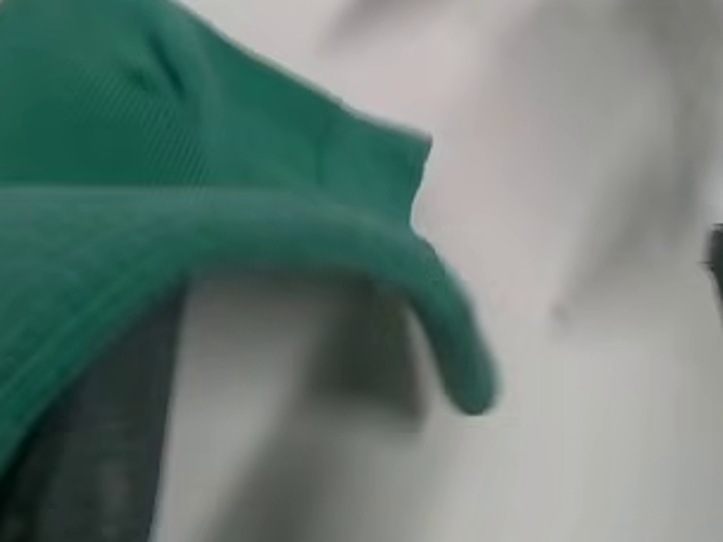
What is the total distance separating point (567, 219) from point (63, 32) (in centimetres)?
11.9

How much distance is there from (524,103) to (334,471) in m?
0.120

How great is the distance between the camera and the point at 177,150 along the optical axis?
0.455 ft

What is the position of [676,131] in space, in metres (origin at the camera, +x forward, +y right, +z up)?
(0.260, 0.089, 0.039)

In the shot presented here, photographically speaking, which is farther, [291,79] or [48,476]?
[291,79]

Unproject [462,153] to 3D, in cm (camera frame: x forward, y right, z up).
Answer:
(20.7, 2.2, 2.6)

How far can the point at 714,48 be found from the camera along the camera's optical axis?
0.996 feet

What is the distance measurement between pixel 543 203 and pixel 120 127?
107mm

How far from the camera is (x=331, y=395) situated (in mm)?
153

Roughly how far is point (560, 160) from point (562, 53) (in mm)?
45

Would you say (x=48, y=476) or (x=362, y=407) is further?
(x=362, y=407)

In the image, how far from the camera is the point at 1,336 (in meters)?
0.062

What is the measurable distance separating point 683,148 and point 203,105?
0.159m

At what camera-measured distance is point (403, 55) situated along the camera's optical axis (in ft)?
0.714

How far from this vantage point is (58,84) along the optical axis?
5.40 inches

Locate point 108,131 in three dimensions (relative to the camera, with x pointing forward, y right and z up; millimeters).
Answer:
(136, -37, 20)

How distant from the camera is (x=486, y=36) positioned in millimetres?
240

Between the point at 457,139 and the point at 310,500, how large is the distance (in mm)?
97

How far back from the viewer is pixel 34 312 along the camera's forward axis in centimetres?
6.4

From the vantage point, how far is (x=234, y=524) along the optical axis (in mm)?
133
